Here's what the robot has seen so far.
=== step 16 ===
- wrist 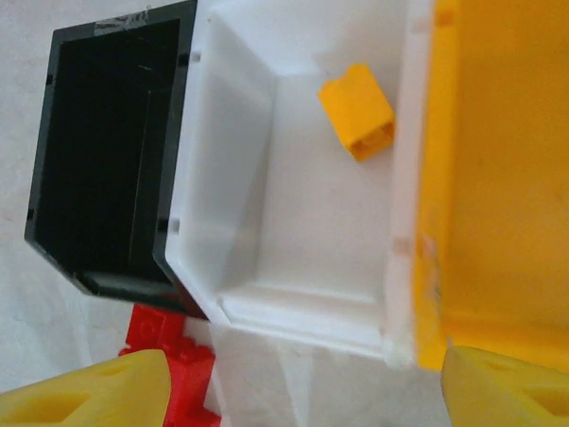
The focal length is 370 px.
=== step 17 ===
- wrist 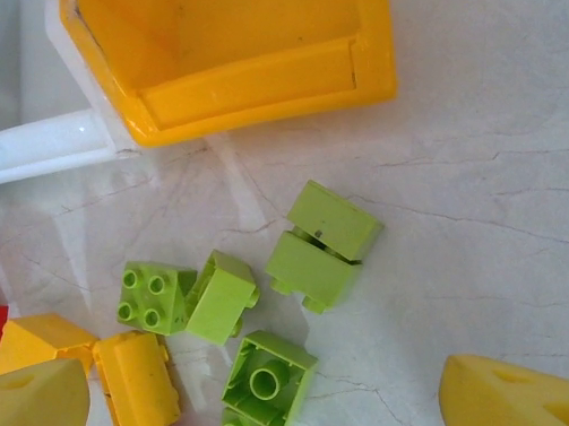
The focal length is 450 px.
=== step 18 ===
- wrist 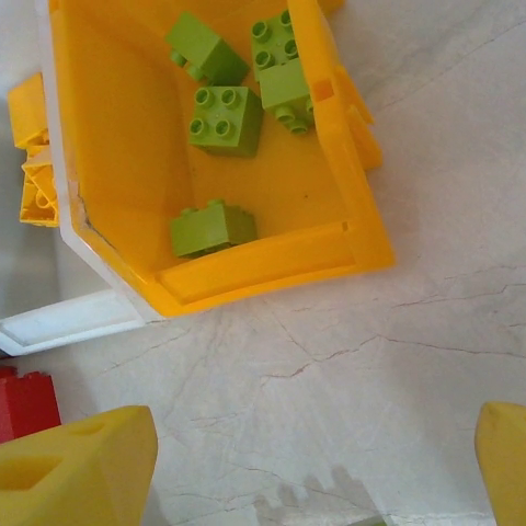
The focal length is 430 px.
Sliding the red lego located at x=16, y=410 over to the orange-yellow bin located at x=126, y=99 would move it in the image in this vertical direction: up.
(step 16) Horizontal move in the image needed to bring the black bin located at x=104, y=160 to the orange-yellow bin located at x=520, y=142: right.
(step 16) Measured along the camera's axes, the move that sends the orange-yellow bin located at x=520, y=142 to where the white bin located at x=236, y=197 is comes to 155 mm to the left, 27 mm down and 33 mm forward.
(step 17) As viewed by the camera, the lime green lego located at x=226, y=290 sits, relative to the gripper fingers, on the left.
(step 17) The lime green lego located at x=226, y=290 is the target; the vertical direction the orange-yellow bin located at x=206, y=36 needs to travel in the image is down.
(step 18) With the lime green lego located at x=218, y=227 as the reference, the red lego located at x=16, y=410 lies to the left in the picture.
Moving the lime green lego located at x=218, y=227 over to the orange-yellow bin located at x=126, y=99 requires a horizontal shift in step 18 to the left.
